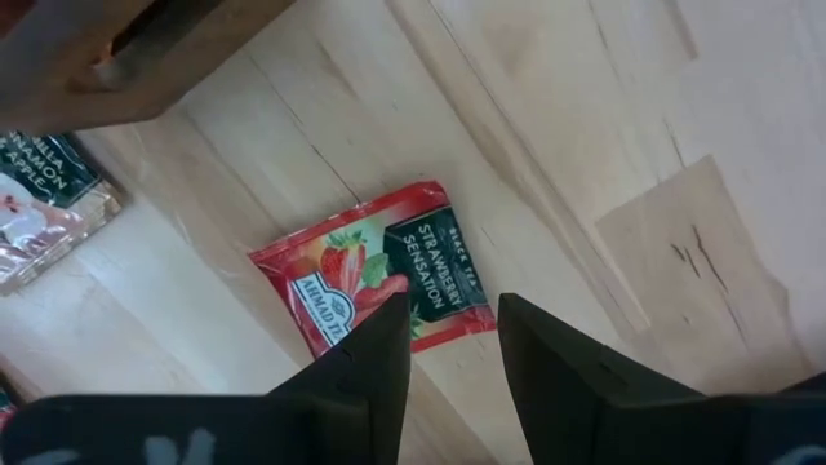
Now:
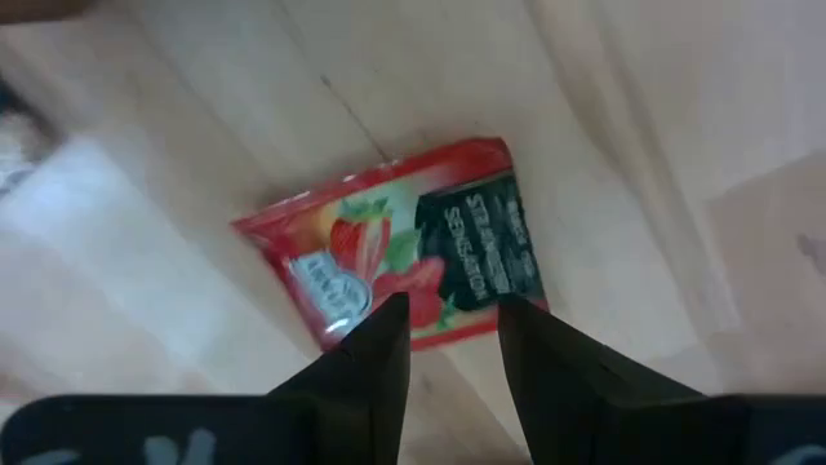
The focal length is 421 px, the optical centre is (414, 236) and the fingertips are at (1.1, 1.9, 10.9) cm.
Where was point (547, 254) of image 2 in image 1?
[484, 268]
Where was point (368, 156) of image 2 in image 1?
[346, 201]
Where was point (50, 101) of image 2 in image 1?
[127, 174]
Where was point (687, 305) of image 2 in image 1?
[603, 308]
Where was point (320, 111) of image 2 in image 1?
[312, 170]
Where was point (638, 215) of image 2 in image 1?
[548, 235]
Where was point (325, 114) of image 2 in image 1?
[315, 172]
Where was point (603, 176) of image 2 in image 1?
[515, 206]
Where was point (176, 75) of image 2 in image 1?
[213, 151]
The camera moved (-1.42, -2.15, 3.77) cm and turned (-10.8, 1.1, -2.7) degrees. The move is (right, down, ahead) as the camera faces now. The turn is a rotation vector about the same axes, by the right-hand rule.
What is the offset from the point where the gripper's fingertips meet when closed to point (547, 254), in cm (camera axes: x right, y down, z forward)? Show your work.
In image 1: (484, 268)
Lens distortion: small
With the camera's turn undone = (484, 268) rotated by (10.8, -1.1, 2.7) degrees = (476, 192)
Disparity in x = 476 - 547 = -71 px
Pixels from centre = 476 - 414 = 62 px
Depth = (focal length * move right - pixels from centre * move ahead) / disparity = (421 * (-1.42) - 62 * 3.77) / (-71) = (-597.82 - 233.74) / (-71) = -831.56 / (-71) = 11.7 cm
Right of the camera = (x - centre x) * depth / focal length = (547 - 414) * 11.7 / 421 = 3.7 cm
Down from the camera = (y - centre y) * depth / focal length = (254 - 236) * 11.7 / 421 = 0.5 cm
From the fingertips = (right, down, depth) - fingertips = (3.7, 0.5, 11.7) - (1.1, 1.9, 10.9) = (2.6, -1.4, 0.8) cm
If I closed now, would that point be between the fingertips? maybe
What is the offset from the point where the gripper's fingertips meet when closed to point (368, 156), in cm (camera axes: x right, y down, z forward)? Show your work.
In image 1: (346, 201)
Lens distortion: small
With the camera's turn undone = (346, 201) rotated by (10.8, -1.1, 2.7) degrees = (339, 115)
Disparity in y = 115 - 156 = -41 px
Pixels from centre = 115 - 236 = -121 px
Depth = (focal length * move down - pixels from centre * move ahead) / disparity = (421 * (-2.15) - (-121) * 3.77) / (-41) = (-905.15 - (-456.17)) / (-41) = -448.98 / (-41) = 11.0 cm
Right of the camera = (x - centre x) * depth / focal length = (368 - 414) * 11.0 / 421 = -1.2 cm
Down from the camera = (y - centre y) * depth / focal length = (156 - 236) * 11.0 / 421 = -2.1 cm
From the fingertips = (right, down, depth) - fingertips = (-1.2, -2.1, 11.0) - (1.1, 1.9, 10.9) = (-2.3, -4.0, 0.1) cm
If I closed now, would that point be between the fingertips? no
